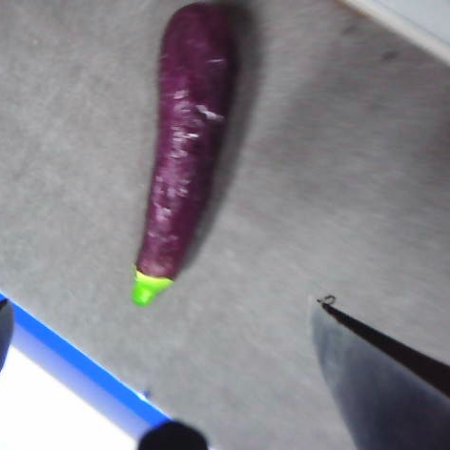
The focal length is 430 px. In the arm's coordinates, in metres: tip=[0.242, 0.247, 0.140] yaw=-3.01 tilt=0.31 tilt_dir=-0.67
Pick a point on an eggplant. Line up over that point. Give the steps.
Eggplant: pixel (198, 50)
Going straight down, the gripper lands at: (212, 238)
Gap right in the image ≈ -0.005 m
Gap up in the image ≈ 0.101 m
Image right, in the arm's axes = (cos(yaw), sin(yaw)) = (cos(-3.01), sin(-3.01)) = (-0.991, -0.131)
Image up, in the arm's axes = (-sin(yaw), cos(yaw)) = (0.131, -0.991)
Move = gap right × image right + gap up × image up = -0.005 × (-0.991, -0.131) + 0.101 × (0.131, -0.991) = (0.018, -0.099) m
New position = tip + move = (0.242, 0.247) + (0.018, -0.099) = (0.260, 0.148) m
Length of the move = √(0.018² + (-0.099)²) = 0.101 m
Already lined up (within 0.02 m)? 0.101 ≥ 0.02, so no
